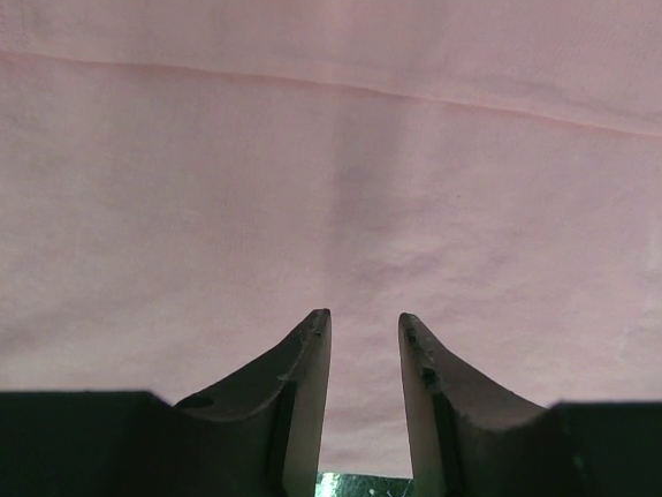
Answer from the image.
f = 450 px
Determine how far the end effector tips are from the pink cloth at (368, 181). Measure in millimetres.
64 mm
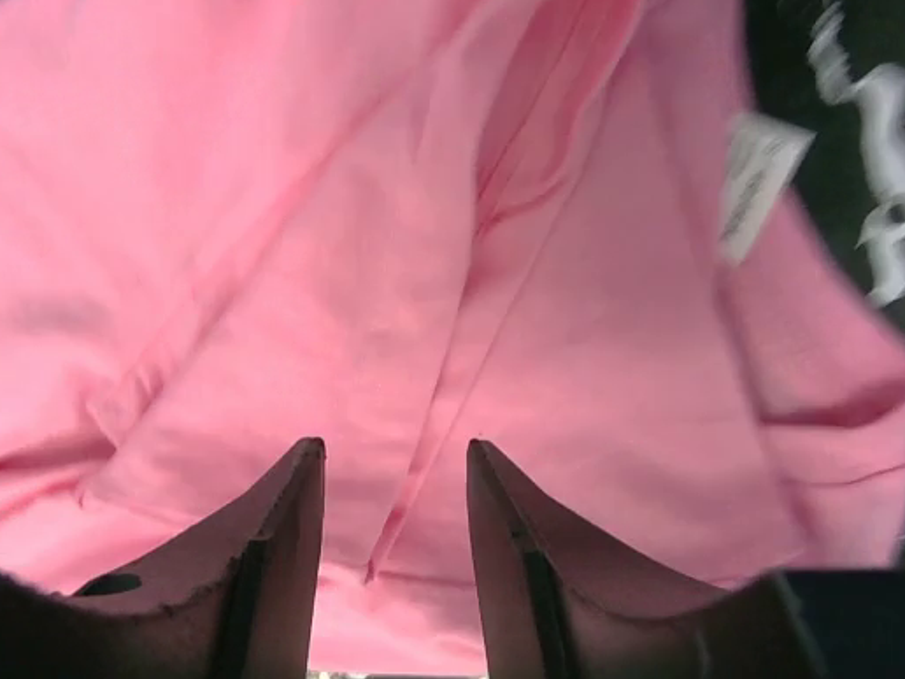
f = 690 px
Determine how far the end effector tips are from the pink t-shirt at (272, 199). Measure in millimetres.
83 mm
